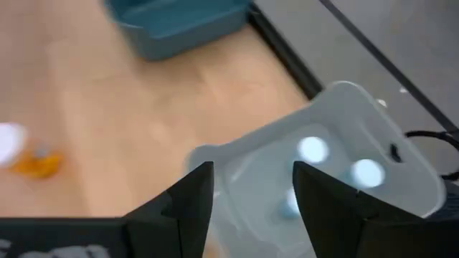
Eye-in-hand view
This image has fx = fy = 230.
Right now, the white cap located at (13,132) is 0.241 m from the gripper tips.
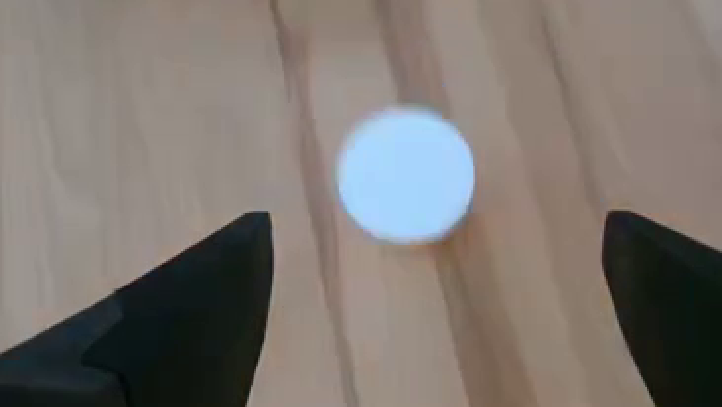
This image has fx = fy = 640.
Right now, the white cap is 0.102 m from the gripper tips.
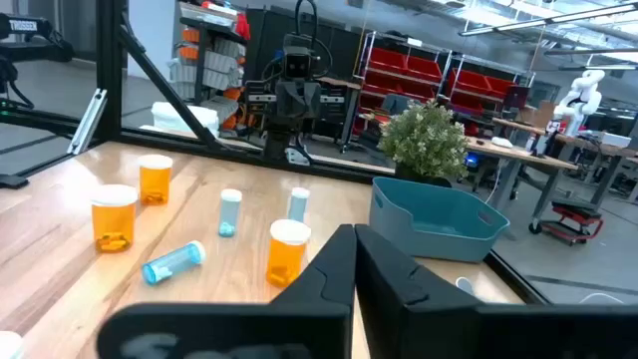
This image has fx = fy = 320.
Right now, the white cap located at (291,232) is 0.251 m from the gripper tips.
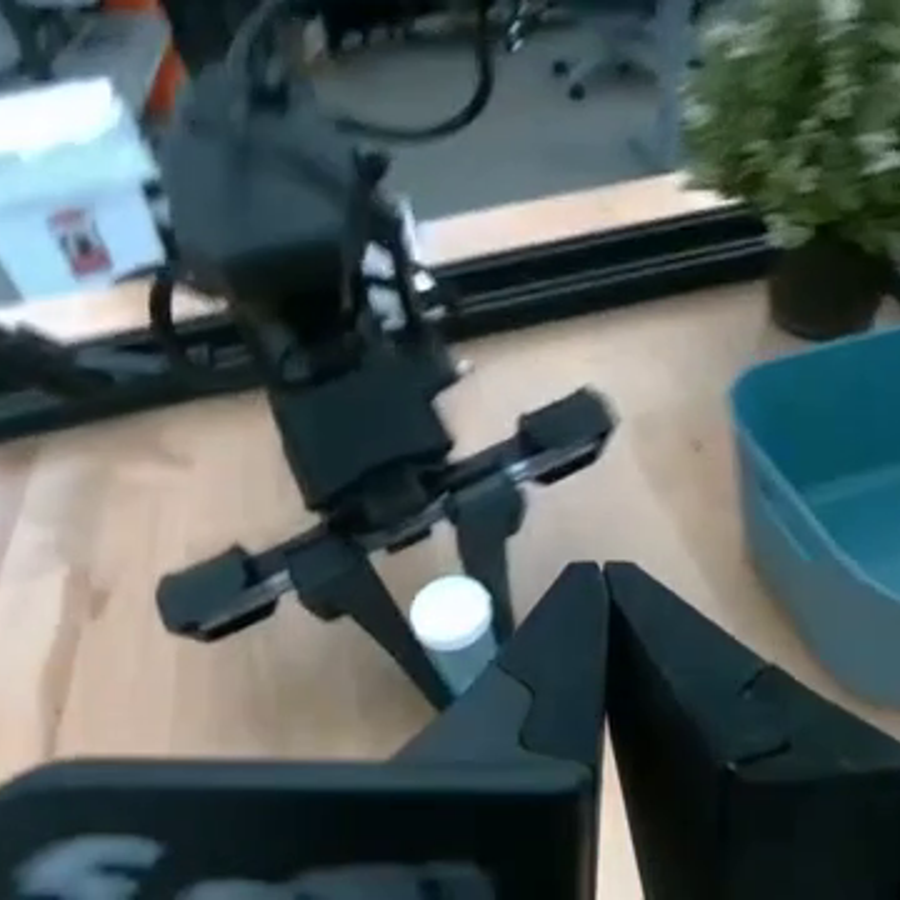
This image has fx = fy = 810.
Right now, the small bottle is 0.154 m from the gripper tips.
